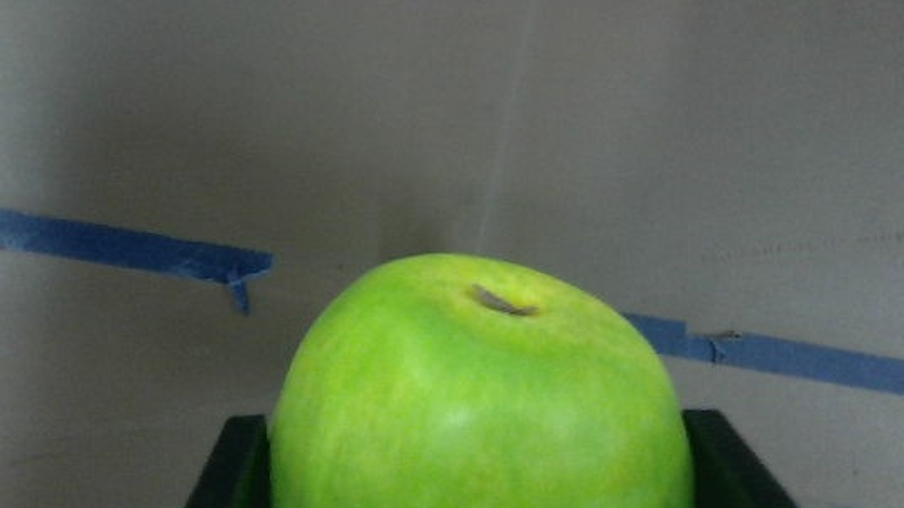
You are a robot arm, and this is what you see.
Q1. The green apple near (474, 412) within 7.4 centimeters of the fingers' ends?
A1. Yes

